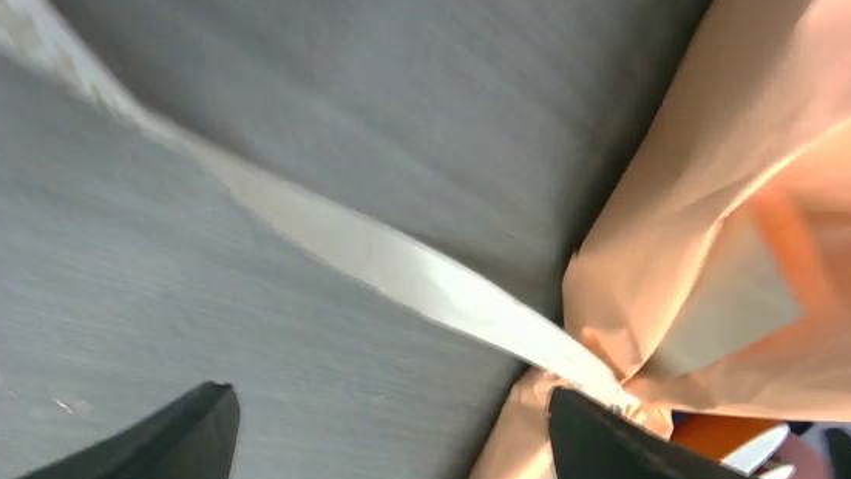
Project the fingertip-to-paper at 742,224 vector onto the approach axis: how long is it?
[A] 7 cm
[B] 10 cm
[A]
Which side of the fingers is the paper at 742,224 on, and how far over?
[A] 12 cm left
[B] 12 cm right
[B]
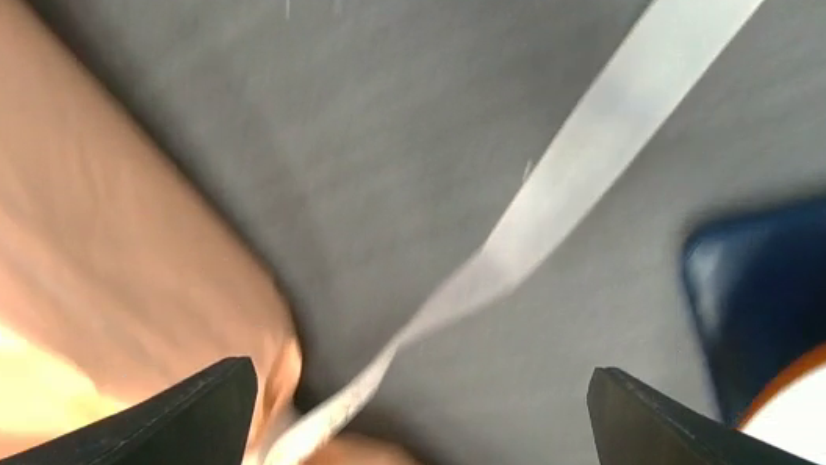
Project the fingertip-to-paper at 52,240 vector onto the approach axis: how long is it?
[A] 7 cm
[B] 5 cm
[A]
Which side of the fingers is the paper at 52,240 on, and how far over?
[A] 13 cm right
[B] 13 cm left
[B]
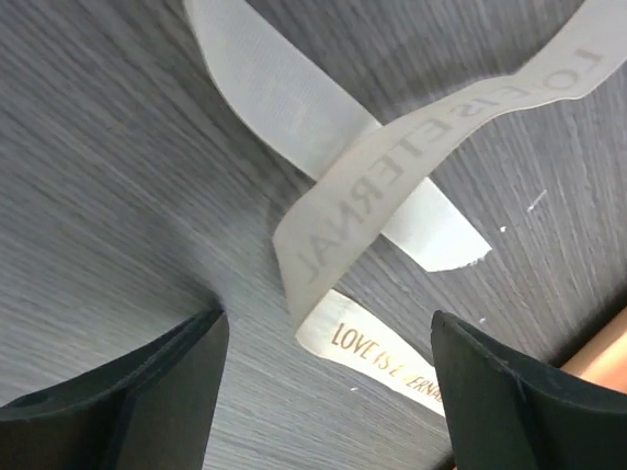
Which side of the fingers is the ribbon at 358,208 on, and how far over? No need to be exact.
1 cm right.
